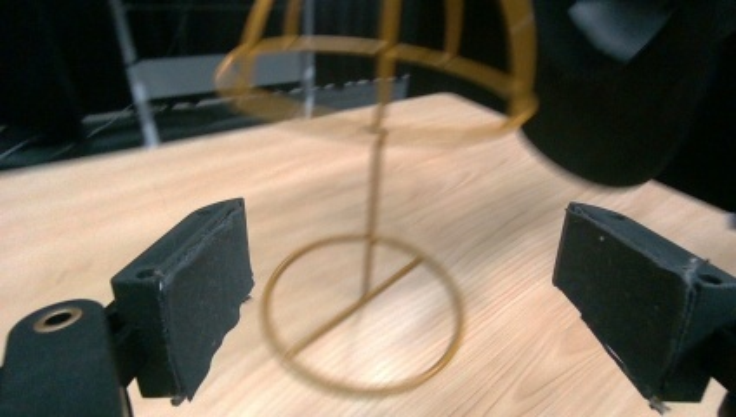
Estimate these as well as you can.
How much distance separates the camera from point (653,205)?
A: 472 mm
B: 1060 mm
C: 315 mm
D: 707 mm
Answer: A
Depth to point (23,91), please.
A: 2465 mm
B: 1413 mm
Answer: B
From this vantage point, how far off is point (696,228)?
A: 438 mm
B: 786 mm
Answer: A
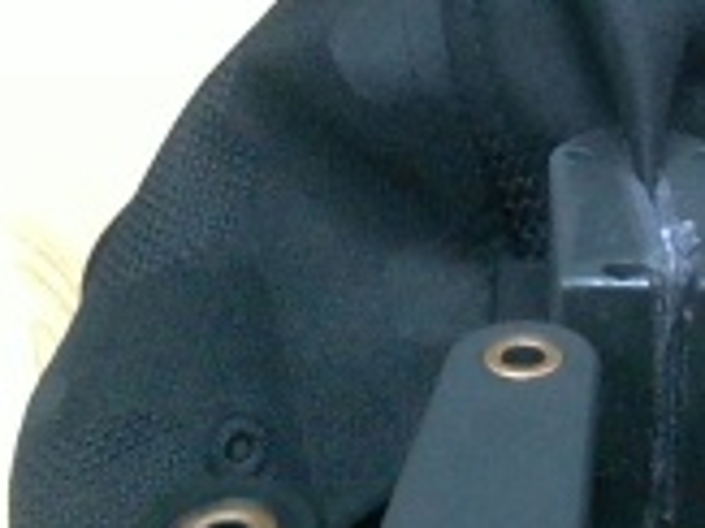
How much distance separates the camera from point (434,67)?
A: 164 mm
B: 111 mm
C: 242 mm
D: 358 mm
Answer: B
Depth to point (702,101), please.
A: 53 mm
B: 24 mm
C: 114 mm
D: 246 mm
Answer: C
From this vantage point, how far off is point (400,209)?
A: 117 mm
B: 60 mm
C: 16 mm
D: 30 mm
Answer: A
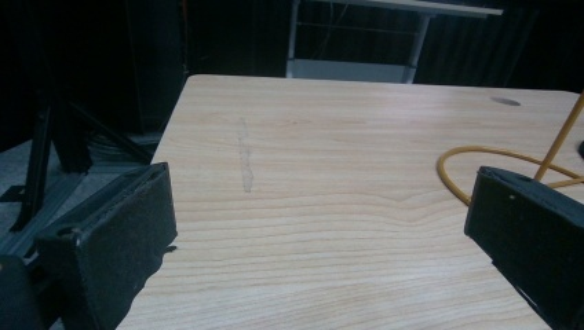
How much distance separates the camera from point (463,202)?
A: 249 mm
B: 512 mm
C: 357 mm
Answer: A
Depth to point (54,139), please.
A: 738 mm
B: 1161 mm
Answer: B
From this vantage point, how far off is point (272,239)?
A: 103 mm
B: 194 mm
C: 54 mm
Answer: B
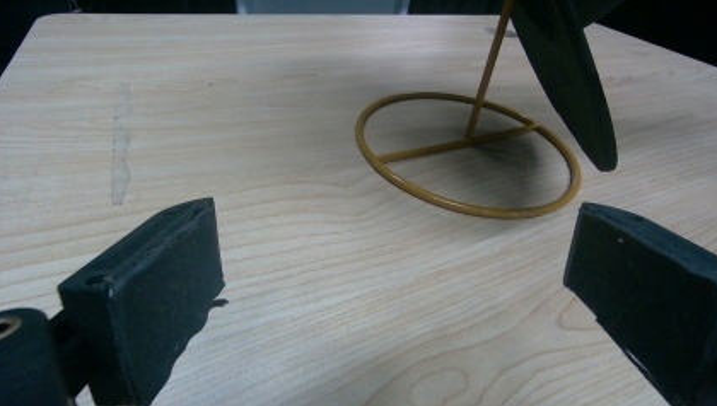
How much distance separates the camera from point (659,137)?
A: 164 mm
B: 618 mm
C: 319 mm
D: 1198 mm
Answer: C
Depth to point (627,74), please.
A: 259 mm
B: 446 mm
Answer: B
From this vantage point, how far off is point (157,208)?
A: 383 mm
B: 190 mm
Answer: B
